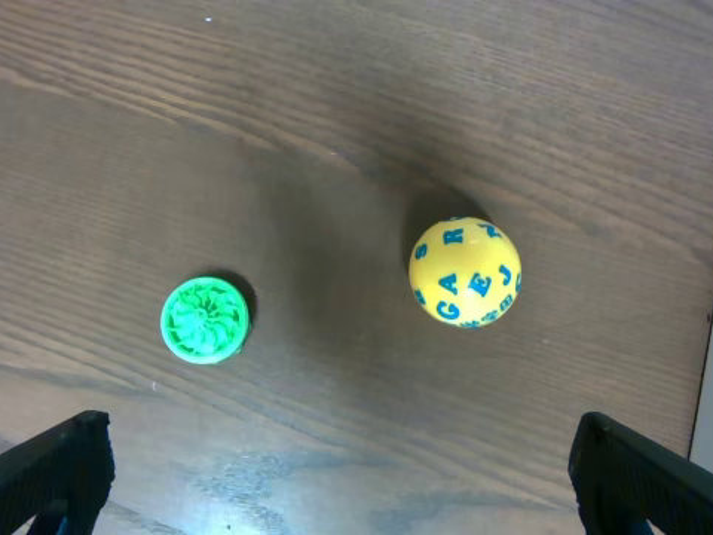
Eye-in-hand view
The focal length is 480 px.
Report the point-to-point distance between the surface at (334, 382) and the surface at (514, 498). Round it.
5in.
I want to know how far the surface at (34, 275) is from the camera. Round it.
12in.
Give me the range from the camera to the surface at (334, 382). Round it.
12in.
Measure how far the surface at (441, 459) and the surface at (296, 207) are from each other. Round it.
7in.
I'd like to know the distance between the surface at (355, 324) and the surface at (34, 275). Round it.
8in.
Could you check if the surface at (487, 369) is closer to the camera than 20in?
Yes.
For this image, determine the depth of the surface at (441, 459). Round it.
12in.
